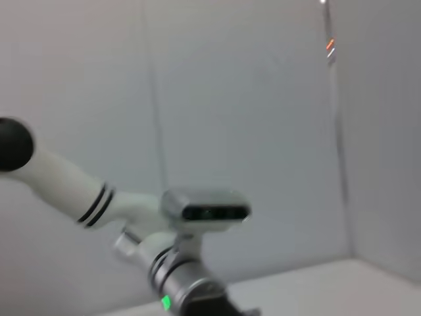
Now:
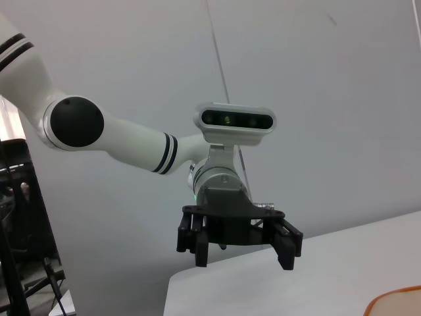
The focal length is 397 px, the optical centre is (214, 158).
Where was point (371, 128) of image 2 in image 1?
[294, 174]
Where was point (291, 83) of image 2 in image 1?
[224, 126]
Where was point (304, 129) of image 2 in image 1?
[235, 170]
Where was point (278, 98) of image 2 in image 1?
[212, 139]
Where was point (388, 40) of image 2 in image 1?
[312, 97]
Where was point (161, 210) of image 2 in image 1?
[85, 243]
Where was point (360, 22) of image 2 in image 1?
[289, 78]
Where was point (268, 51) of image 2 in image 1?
[206, 94]
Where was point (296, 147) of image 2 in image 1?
[226, 187]
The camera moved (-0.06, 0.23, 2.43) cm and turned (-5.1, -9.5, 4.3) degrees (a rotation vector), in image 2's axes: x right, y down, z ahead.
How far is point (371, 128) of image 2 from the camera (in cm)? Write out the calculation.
Same point in image 1: (294, 174)
Lens distortion: small
Corrected for the turn = (294, 174) rotated by (5.1, 9.5, -4.3) degrees = (365, 130)
Disparity in x = 365 - 371 = -6 px, too small to triangulate
Estimated depth: about 89.4 cm
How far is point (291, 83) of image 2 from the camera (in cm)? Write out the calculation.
Same point in image 1: (224, 126)
Lens distortion: small
Corrected for the turn = (224, 126) rotated by (5.1, 9.5, -4.3) degrees = (287, 86)
Disparity in x = 287 - 291 = -4 px, too small to triangulate
Estimated depth: about 87.3 cm
